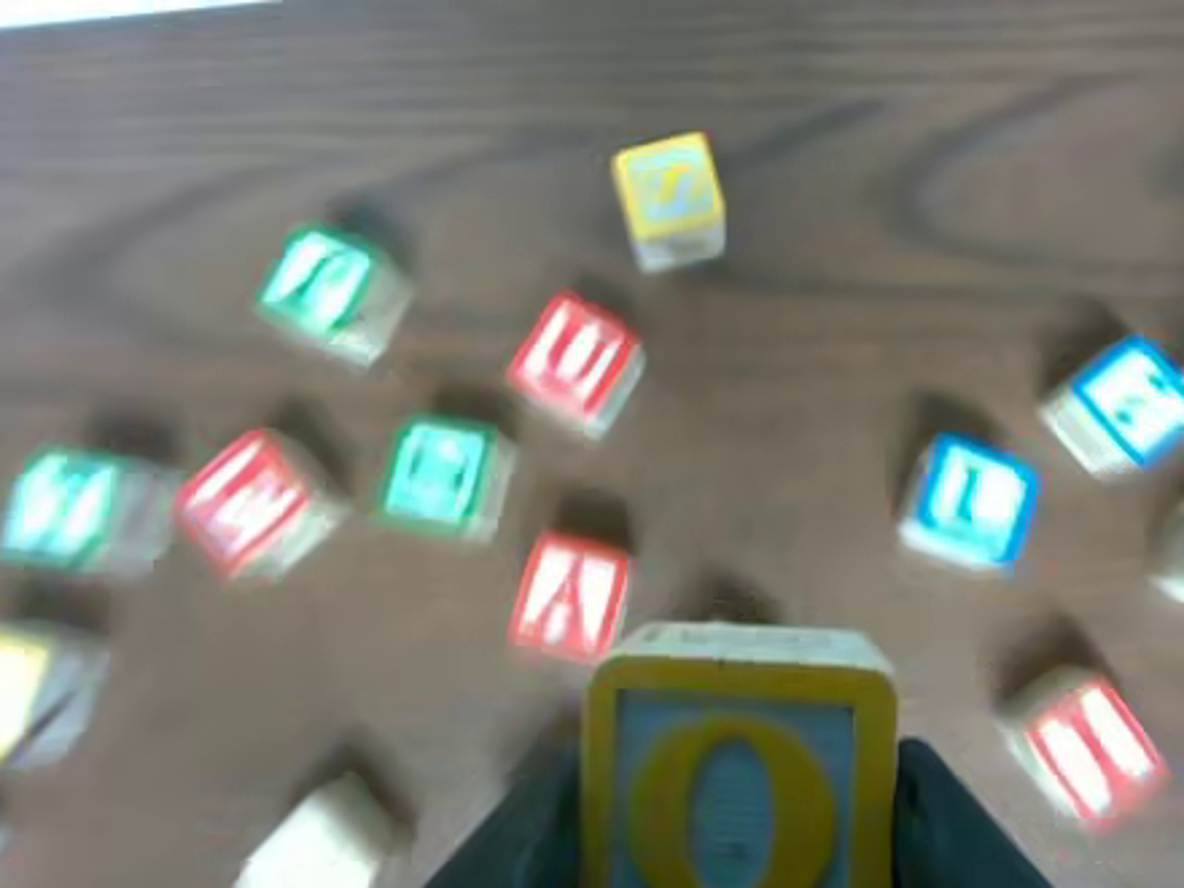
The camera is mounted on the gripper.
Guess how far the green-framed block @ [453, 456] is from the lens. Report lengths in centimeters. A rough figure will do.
Approximately 26cm.

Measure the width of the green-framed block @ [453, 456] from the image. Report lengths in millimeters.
Approximately 34mm.

